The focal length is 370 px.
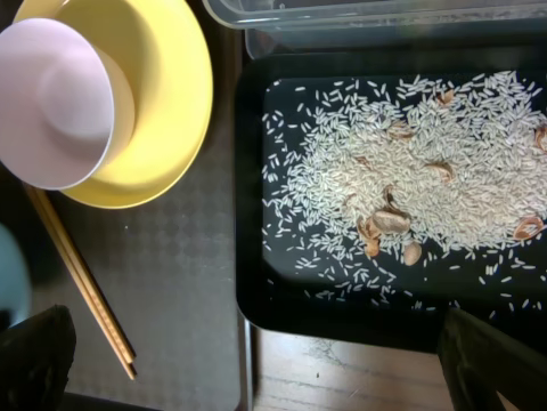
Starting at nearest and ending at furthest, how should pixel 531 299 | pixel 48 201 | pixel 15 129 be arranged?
pixel 531 299 → pixel 15 129 → pixel 48 201

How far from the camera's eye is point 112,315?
1.113 ft

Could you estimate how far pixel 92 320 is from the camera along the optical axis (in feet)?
1.13

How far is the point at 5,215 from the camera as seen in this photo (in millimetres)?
342

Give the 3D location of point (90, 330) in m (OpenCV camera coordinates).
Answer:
(-0.178, 0.121, 0.348)

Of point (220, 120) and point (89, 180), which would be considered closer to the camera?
point (220, 120)

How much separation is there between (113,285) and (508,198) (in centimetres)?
32.2

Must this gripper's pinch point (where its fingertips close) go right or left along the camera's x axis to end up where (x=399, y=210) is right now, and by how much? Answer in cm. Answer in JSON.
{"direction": "right", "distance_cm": 9.3}

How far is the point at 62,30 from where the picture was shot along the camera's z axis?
24.6 centimetres

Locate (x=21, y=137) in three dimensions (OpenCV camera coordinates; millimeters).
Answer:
(-205, -55, 287)

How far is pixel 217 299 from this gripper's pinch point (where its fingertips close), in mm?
226

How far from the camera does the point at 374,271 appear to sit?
0.28m

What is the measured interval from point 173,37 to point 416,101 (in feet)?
0.58

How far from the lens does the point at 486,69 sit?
23.8cm

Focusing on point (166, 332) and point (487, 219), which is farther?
point (166, 332)

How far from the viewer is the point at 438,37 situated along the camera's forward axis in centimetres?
23.3

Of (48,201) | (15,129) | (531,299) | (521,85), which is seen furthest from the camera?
(48,201)

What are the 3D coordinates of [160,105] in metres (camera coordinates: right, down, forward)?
(-0.089, -0.078, 0.285)

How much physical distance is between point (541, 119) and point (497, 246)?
8.5 cm

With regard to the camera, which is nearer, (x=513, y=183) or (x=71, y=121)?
(x=513, y=183)

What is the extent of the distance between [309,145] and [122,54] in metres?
0.16

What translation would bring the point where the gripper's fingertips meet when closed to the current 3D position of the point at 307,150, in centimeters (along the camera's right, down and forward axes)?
(3.0, -7.5, 17.7)

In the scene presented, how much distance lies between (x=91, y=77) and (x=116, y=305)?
202mm

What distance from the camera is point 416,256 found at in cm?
27.0

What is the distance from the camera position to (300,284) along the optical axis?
11.63 inches

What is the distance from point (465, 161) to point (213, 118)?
0.18 m

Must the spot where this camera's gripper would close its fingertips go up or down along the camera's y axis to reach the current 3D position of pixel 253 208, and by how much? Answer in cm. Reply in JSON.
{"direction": "up", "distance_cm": 3.2}
